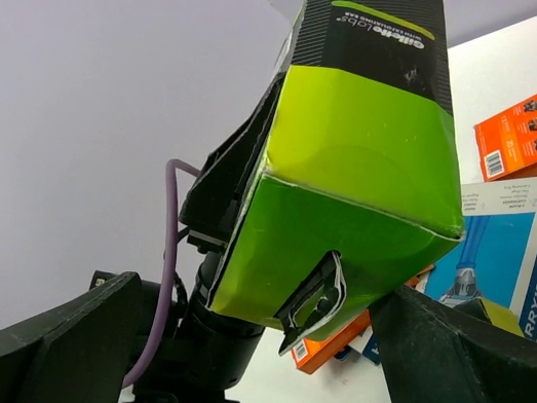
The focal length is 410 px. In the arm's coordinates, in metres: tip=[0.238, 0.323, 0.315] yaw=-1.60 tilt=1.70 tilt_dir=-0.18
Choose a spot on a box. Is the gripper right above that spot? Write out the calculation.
Box: at (504, 261)
Spot straight below the gripper: right of the picture
Gap right in the picture ≈ 0.036 m, ignoring height (the point only appears left of the landing spot because of the viewpoint)
Gap up in the picture ≈ 0.166 m
Picture right, in the arm's axes = (cos(yaw), sin(yaw)) = (cos(-1.60), sin(-1.60)) = (-0.029, -1.000)
Picture up, in the arm's axes = (-sin(yaw), cos(yaw)) = (1.000, -0.029)
Move = gap right * picture right + gap up * picture up = 0.036 * (-0.029, -1.000) + 0.166 * (1.000, -0.029) = (0.165, -0.041) m
New position = tip + move = (0.238, 0.323) + (0.165, -0.041) = (0.403, 0.282) m
Distance to move = sqrt(0.165^2 + (-0.041)^2) = 0.170 m
Lined up (within 0.02 m)? 0.170 >= 0.02, so no
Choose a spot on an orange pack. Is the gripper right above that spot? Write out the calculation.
Orange pack: at (534, 138)
Spot straight below the gripper: right of the picture
Gap right in the picture ≈ 0.129 m, ignoring height (the point only appears left of the landing spot because of the viewpoint)
Gap up in the picture ≈ 0.286 m
Picture right, in the arm's axes = (cos(yaw), sin(yaw)) = (cos(-1.60), sin(-1.60)) = (-0.029, -1.000)
Picture up, in the arm's axes = (-sin(yaw), cos(yaw)) = (1.000, -0.029)
Move = gap right * picture right + gap up * picture up = 0.129 * (-0.029, -1.000) + 0.286 * (1.000, -0.029) = (0.282, -0.137) m
New position = tip + move = (0.238, 0.323) + (0.282, -0.137) = (0.520, 0.186) m
Distance to move = sqrt(0.282^2 + (-0.137)^2) = 0.314 m
Lined up (within 0.02 m)? 0.314 >= 0.02, so no
